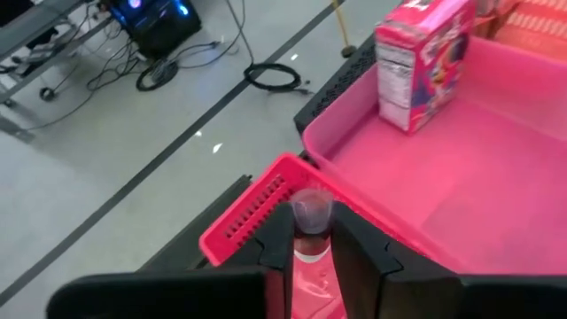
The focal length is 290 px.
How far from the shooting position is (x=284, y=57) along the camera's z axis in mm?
1704

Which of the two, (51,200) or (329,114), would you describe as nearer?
(329,114)

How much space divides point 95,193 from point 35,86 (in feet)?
5.012

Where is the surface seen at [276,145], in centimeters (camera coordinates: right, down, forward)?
(-4.3, -8.0, 138.5)

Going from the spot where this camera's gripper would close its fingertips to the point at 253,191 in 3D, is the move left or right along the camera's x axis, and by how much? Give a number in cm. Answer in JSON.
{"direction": "left", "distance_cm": 3.8}

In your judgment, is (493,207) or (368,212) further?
(493,207)

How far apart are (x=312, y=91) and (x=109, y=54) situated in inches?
70.06

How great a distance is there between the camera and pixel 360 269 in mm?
71

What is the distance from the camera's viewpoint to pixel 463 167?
0.886 ft

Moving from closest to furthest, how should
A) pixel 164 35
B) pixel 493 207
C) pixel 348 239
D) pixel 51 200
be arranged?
pixel 348 239 → pixel 493 207 → pixel 51 200 → pixel 164 35

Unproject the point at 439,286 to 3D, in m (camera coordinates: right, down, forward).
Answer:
(0.022, 0.018, 0.040)

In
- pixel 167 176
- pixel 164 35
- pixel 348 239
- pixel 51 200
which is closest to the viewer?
pixel 348 239

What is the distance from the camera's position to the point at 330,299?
0.795 ft

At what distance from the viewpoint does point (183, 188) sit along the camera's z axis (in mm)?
1406

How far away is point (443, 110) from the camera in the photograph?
0.306 metres

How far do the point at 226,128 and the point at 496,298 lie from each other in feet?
5.087

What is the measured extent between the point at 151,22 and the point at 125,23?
0.166 m

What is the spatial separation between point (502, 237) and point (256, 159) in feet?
3.897

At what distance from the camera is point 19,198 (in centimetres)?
169.8

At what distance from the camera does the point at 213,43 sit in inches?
77.52

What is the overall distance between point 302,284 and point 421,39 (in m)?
0.220

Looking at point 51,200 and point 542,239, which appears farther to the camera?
point 51,200

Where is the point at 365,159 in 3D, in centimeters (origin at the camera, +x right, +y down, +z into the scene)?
(8.3, -0.3, 29.9)

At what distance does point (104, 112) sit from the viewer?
1912 mm

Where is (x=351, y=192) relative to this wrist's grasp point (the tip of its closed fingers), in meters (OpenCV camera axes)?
(0.041, 0.005, 0.116)

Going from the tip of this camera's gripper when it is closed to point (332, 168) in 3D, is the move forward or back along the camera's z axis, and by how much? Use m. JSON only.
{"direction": "forward", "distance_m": 0.128}

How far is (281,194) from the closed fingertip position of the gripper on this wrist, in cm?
17.1
